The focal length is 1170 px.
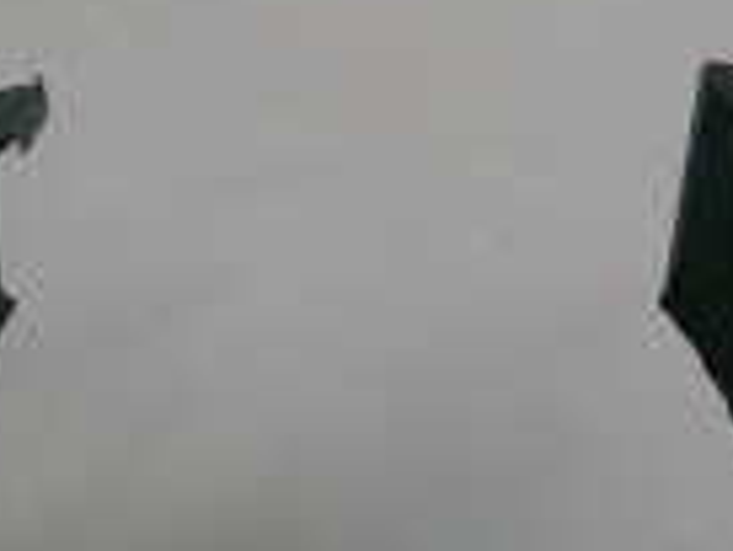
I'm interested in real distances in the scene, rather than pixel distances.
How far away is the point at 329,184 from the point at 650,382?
0.058m

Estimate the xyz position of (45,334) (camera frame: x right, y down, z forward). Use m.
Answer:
(-0.046, 0.008, 0.165)

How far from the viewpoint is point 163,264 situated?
174 millimetres

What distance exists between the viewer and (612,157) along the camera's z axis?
19.9cm

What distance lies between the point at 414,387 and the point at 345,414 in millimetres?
11

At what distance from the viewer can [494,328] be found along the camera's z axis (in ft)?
0.571

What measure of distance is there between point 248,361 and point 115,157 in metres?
0.045

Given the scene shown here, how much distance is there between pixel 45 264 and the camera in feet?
0.564

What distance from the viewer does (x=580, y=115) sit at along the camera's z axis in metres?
0.204

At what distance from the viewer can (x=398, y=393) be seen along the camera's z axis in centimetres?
16.5

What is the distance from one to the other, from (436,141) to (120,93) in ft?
0.179

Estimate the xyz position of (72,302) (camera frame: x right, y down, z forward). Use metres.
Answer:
(-0.043, 0.004, 0.168)

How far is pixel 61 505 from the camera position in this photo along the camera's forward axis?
0.488 ft

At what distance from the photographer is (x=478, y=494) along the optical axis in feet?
0.515

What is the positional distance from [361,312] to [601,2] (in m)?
0.090

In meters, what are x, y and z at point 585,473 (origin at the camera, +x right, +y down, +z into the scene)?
(0.029, 0.027, 0.161)

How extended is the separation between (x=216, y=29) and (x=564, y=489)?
103 mm

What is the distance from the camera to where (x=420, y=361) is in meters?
0.169
